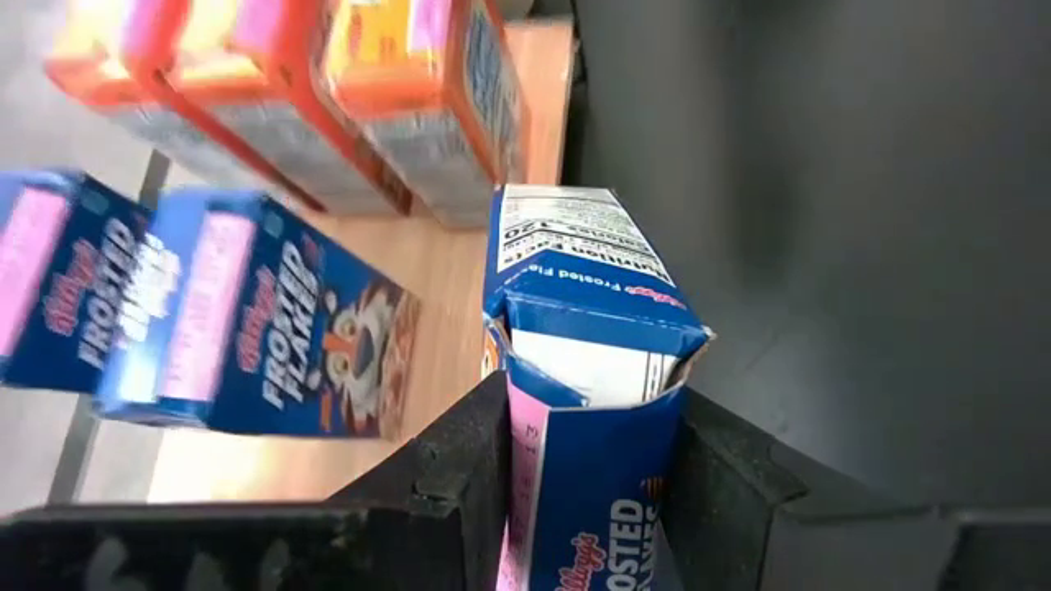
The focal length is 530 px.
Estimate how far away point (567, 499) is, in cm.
8.3
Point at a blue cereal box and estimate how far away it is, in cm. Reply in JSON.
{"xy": [265, 343], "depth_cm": 16.7}
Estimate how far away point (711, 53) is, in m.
0.331
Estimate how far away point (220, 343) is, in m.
0.150
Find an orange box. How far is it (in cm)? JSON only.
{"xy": [247, 68], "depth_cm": 17.8}
